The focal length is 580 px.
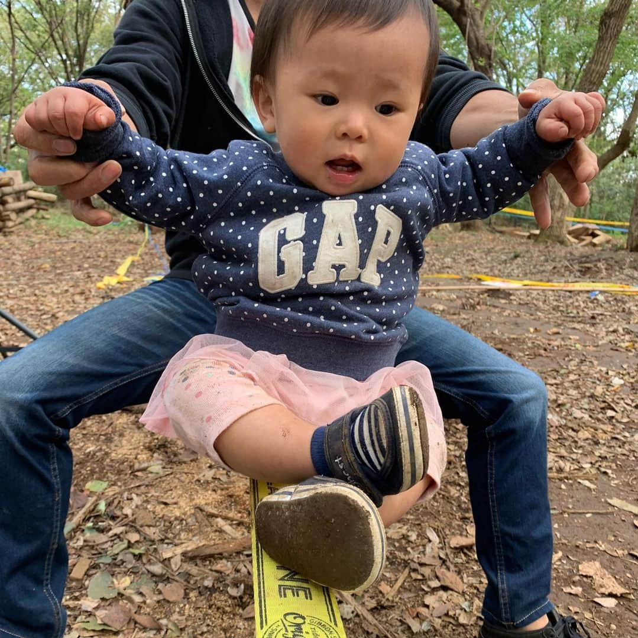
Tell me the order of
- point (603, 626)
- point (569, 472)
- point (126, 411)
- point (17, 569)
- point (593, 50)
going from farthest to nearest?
point (593, 50)
point (126, 411)
point (569, 472)
point (603, 626)
point (17, 569)

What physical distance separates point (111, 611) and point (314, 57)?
1824 mm

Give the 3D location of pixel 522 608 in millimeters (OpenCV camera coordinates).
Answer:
(570, 811, 1621)

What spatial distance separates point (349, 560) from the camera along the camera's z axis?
1.05 m

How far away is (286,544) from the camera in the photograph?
112 cm

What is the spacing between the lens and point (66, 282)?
6.20m

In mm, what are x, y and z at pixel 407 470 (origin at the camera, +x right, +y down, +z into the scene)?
(163, 278, 1063)

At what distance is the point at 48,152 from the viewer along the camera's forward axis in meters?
1.23

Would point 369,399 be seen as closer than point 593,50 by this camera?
Yes

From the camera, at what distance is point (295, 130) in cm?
139

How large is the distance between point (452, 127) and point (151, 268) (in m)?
5.54

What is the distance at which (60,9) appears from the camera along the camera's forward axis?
14.0 metres

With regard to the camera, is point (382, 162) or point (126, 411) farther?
point (126, 411)

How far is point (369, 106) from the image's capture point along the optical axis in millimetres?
1366

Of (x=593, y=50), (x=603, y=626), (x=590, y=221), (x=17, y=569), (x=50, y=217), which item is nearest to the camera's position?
(x=17, y=569)

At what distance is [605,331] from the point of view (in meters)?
4.69

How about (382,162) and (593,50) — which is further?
(593,50)

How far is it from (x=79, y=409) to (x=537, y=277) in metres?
6.71

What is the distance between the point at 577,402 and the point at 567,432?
14.6 inches

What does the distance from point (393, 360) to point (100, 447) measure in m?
1.91

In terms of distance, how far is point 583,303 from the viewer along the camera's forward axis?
5.57 meters

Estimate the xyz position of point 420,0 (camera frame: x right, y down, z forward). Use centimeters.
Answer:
(25, -79, 144)

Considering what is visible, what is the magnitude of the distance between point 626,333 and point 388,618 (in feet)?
11.7
